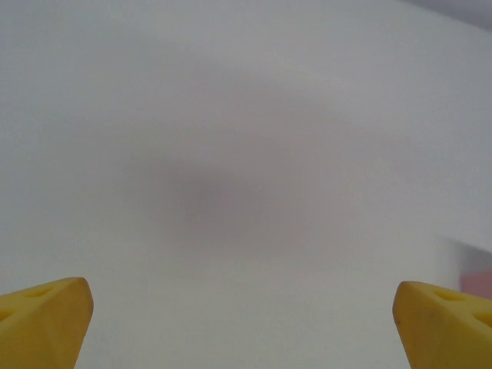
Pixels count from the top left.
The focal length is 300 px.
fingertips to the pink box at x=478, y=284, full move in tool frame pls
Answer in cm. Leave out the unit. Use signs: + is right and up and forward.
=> [19.5, -11.5, 12.4]
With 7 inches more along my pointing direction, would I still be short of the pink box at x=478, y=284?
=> Nope.
